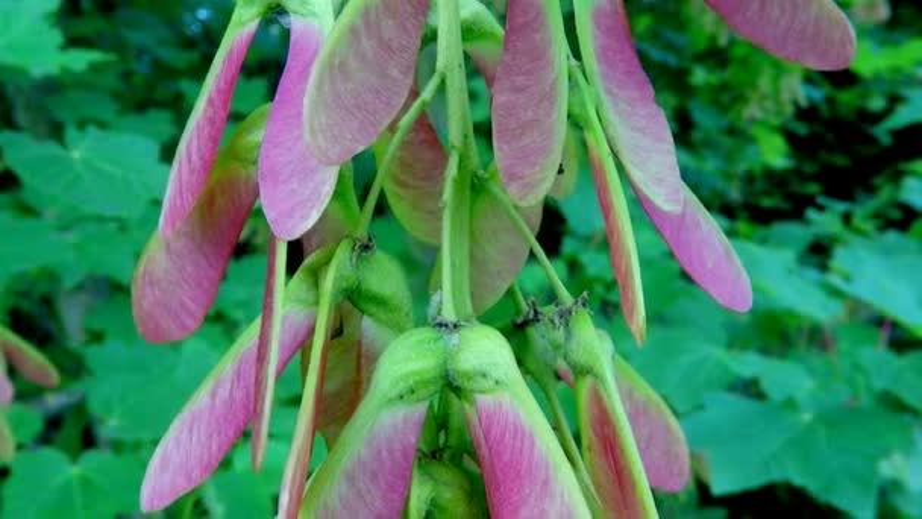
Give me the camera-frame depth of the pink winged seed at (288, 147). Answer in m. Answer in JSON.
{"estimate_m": 0.209}

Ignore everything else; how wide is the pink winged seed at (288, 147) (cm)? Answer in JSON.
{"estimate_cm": 0.9}

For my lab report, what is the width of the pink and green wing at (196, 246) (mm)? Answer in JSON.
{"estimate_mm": 11}

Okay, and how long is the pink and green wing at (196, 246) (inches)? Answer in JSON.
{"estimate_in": 1.4}

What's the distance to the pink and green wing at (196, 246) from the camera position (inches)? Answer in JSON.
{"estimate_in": 9.4}

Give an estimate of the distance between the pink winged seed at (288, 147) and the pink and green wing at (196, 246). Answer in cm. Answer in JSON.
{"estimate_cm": 3.7}

